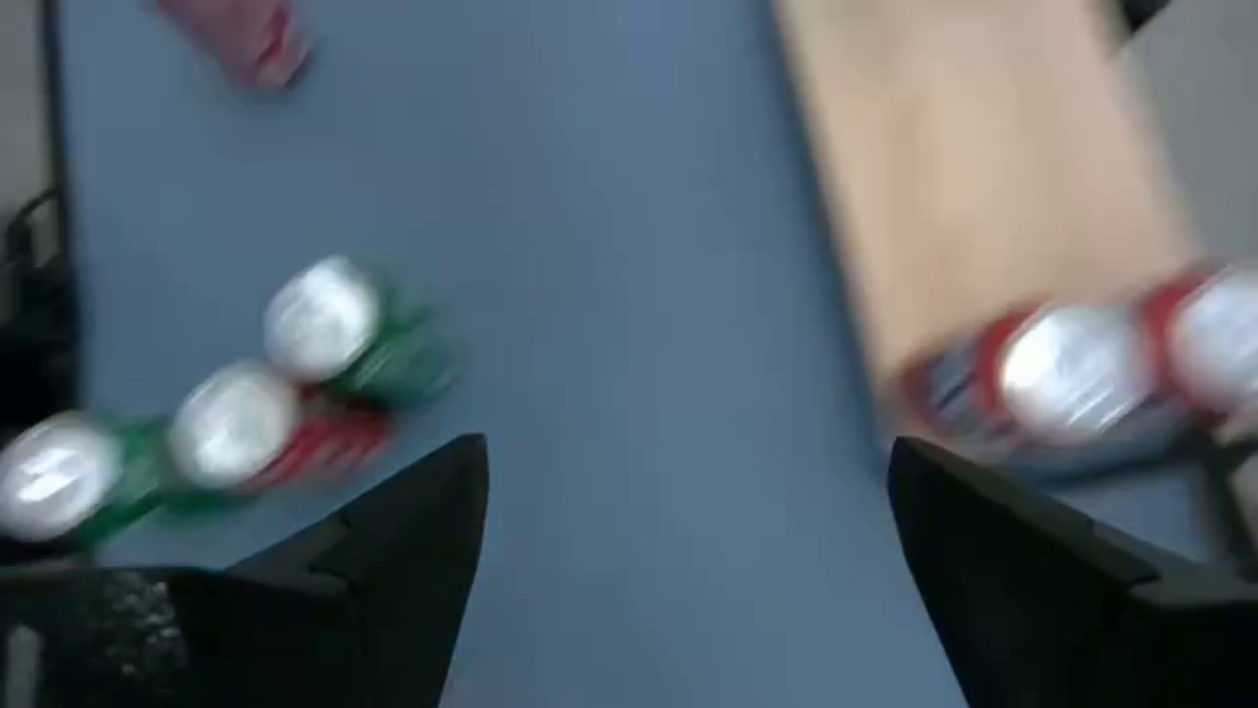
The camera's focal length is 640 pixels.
Prompt: width of the green can at [356, 343] more than 15 centimeters? (yes/no)
Response: No.

Prompt: If the camera stays put, does the red Coca-Cola can at [264, 433] need to go right or left to end up horizontally centred?
Response: Right.

Prompt: Is the red Coca-Cola can at [264, 433] too wide to grasp if the fingers open to 3 centimeters? (yes/no)
Response: Yes.

Prompt: Is the red Coca-Cola can at [264, 433] found to the left or right of the Coke can at [1046, 380] in this wrist-cam image?
Response: Left.

Prompt: The Coke can at [1046, 380]: which way does the green can at [356, 343] have to move to get there, right or left?
Response: Right.

